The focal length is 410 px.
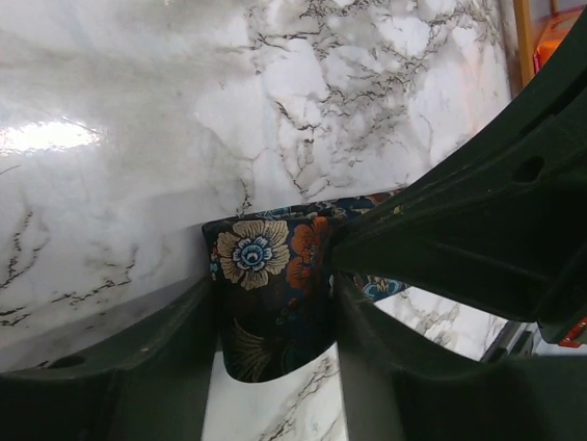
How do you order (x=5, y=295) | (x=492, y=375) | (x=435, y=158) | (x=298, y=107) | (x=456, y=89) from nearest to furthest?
1. (x=492, y=375)
2. (x=5, y=295)
3. (x=298, y=107)
4. (x=435, y=158)
5. (x=456, y=89)

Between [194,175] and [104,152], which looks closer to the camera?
[104,152]

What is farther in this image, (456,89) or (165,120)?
(456,89)

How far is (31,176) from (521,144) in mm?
142

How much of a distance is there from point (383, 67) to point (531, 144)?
0.478ft

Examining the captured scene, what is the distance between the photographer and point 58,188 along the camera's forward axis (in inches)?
4.48

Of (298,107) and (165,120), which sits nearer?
(165,120)

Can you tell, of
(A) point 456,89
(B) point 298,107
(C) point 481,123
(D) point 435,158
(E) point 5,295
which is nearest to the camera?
(E) point 5,295

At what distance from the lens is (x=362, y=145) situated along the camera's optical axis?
23.2 centimetres

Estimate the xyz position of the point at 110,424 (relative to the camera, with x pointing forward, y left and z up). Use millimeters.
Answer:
(60, 28, -31)

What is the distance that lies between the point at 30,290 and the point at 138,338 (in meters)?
0.043

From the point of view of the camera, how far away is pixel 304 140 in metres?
0.194

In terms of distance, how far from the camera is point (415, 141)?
28.2 centimetres

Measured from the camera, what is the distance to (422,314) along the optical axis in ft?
0.973

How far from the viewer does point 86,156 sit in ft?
0.392

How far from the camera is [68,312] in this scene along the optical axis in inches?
4.55

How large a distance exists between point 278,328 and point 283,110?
96 mm

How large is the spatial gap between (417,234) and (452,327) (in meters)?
0.230

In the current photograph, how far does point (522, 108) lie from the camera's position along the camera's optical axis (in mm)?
132

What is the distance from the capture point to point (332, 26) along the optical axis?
0.210 m

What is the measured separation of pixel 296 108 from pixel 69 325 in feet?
0.422

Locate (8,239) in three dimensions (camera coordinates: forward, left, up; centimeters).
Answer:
(10.5, 7.4, -0.5)

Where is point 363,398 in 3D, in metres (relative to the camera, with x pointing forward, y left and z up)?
(0.084, -0.015, -0.038)
